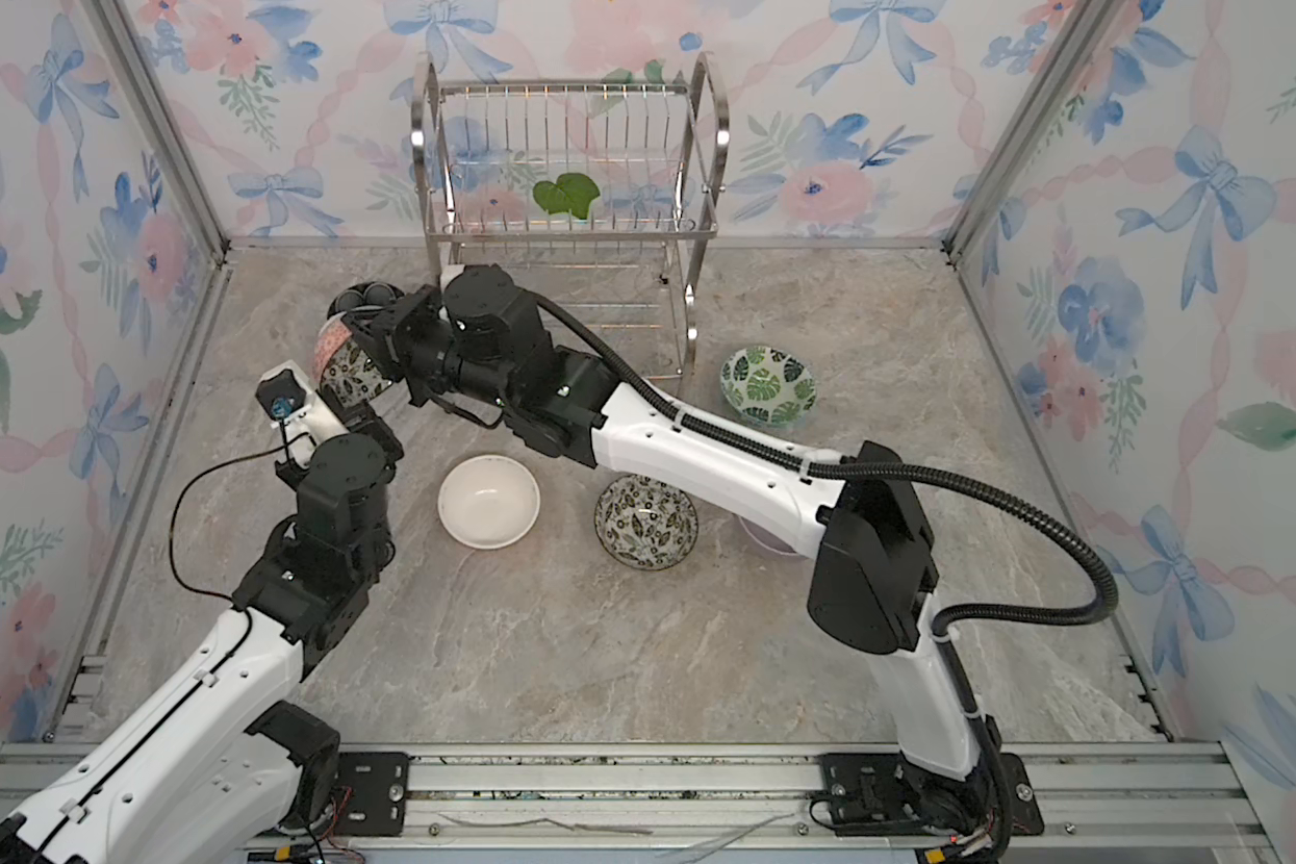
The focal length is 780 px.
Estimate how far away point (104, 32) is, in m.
0.945
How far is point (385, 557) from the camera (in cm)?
65.0
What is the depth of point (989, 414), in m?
1.041
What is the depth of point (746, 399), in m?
1.038
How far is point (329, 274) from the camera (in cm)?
119.6
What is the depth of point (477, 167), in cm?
117.0
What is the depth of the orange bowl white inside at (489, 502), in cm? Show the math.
Opposite edges: (452, 465), (526, 538)
Physical size: about 12.1 cm
Apparent size = sqrt((526 - 452)^2 + (538 - 465)^2) = 104 px
Depth = focal length * physical size / apparent size = 780 * 12.1 / 104 = 90.8 cm
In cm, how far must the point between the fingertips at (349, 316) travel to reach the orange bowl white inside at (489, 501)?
30.8
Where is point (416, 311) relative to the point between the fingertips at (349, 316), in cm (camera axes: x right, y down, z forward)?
7.8, -0.4, -7.6
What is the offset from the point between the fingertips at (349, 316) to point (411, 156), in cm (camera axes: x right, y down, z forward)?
5.4, -16.4, 4.2
